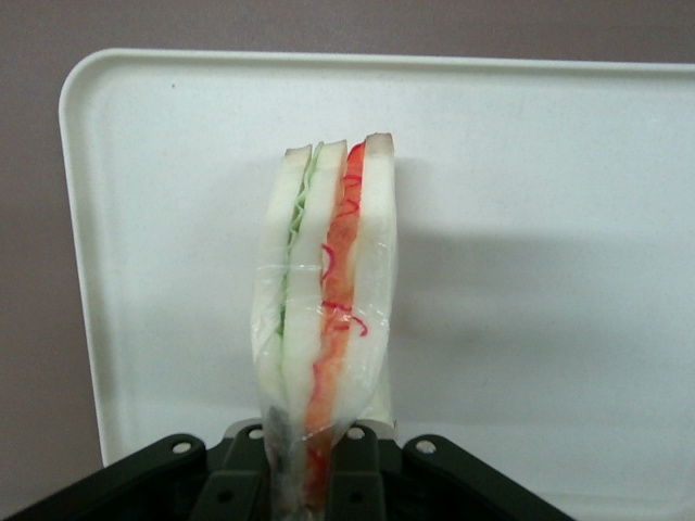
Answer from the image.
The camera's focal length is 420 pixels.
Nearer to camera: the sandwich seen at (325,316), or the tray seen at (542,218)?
sandwich

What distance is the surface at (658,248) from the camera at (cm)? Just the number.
22.0

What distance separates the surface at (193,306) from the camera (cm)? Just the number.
24.2

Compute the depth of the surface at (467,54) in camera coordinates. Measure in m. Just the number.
0.203

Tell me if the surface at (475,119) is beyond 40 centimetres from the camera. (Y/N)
N

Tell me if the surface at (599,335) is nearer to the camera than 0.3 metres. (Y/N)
Y

